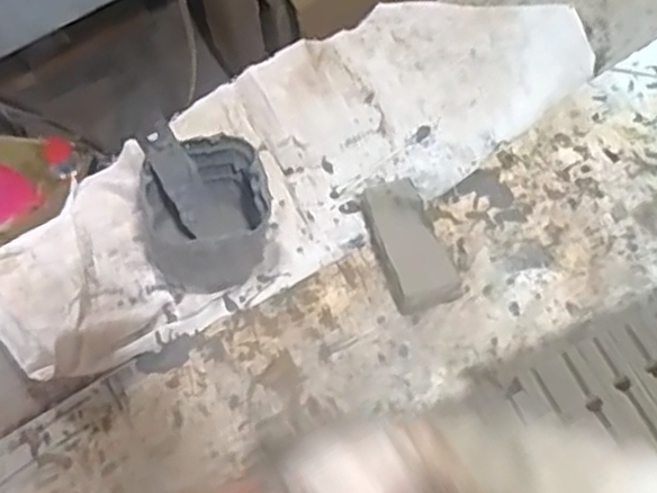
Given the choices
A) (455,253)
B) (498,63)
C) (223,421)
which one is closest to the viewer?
(223,421)

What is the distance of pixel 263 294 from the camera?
1.379 feet

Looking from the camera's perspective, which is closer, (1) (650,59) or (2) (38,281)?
(2) (38,281)

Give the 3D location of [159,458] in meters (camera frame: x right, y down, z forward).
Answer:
(-0.084, 0.105, 0.384)

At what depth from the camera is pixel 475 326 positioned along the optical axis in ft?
1.348

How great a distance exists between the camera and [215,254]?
385mm

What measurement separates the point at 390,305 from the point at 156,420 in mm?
136

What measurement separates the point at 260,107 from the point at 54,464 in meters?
0.236

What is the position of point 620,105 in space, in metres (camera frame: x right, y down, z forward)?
(0.175, -0.085, 0.474)

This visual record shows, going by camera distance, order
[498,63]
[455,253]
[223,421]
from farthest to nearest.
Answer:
[498,63]
[455,253]
[223,421]

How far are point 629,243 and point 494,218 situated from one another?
2.86 inches

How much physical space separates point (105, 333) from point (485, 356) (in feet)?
0.646

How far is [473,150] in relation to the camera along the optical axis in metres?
0.458

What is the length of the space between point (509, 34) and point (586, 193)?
113mm

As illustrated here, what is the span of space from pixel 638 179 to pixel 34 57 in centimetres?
158.0

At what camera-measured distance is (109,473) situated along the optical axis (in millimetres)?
380

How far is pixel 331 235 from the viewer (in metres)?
0.437

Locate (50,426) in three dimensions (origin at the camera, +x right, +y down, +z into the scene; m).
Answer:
(-0.143, 0.092, 0.395)

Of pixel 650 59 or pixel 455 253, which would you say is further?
pixel 650 59

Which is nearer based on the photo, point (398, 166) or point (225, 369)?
point (225, 369)

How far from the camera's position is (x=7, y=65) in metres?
1.696

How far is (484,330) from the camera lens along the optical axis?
16.10 inches

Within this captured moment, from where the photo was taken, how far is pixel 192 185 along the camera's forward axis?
40.2cm
